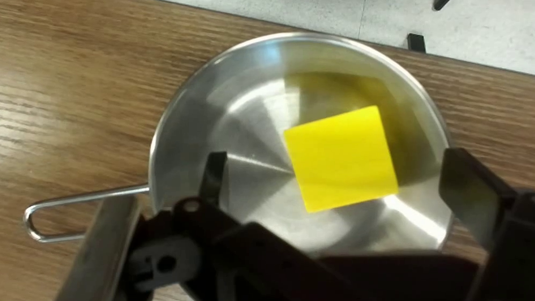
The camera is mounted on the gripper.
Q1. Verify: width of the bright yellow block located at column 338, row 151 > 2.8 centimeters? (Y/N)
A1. Y

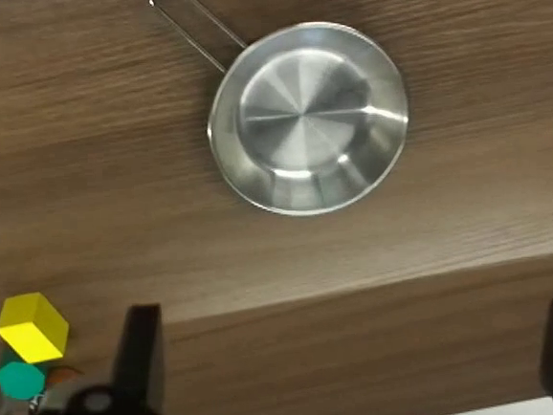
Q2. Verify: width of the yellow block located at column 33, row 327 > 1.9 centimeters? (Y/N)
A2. Y

